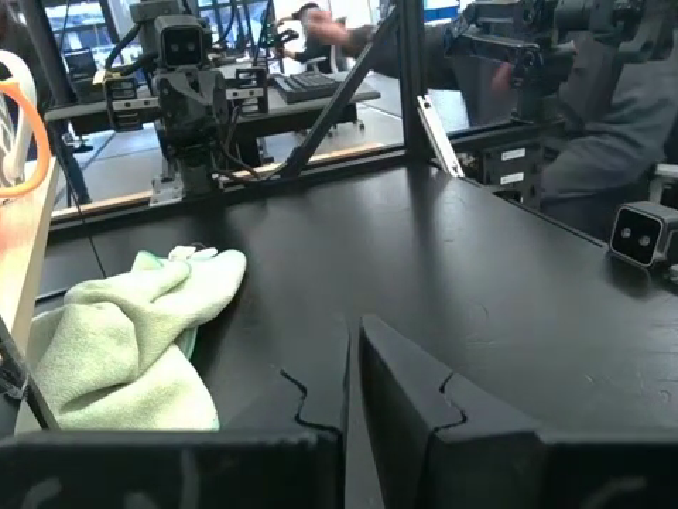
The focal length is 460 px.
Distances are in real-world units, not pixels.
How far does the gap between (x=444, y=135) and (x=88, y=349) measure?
23.97 inches

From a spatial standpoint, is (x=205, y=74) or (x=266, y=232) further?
(x=266, y=232)

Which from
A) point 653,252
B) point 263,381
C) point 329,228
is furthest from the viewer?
point 329,228

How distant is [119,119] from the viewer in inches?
19.75

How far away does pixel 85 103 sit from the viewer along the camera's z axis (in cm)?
107.5

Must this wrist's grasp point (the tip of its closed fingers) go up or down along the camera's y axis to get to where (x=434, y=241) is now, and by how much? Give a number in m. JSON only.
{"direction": "up", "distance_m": 0.034}

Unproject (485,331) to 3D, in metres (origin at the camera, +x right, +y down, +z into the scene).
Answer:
(0.111, 0.059, 0.355)

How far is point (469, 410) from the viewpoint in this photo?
63 millimetres

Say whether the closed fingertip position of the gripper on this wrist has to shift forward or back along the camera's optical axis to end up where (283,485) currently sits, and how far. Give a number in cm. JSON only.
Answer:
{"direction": "back", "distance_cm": 7.4}

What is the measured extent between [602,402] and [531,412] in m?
0.043

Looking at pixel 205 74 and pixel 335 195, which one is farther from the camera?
pixel 335 195

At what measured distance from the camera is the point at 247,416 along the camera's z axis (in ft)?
0.200

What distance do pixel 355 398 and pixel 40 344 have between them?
206 millimetres

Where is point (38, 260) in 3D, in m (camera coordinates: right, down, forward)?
(-0.156, 0.003, 0.227)

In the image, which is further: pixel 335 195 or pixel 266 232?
pixel 335 195

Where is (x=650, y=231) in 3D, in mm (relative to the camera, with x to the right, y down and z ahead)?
(253, -19, 385)

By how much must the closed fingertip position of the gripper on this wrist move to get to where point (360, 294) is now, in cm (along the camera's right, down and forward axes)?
(1.6, 1.7, 31.1)

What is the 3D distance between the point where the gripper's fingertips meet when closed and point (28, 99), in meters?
0.237

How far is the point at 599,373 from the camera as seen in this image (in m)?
0.303

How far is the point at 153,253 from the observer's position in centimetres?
56.1

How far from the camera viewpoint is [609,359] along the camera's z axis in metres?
0.312

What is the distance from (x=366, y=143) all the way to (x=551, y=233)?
18.02 inches

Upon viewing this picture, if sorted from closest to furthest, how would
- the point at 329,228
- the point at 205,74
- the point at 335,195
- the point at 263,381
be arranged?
the point at 263,381 < the point at 205,74 < the point at 329,228 < the point at 335,195

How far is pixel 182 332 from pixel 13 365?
0.227 meters

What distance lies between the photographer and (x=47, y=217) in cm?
28.6

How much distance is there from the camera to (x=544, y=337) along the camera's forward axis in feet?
1.116

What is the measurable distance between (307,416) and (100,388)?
0.263m
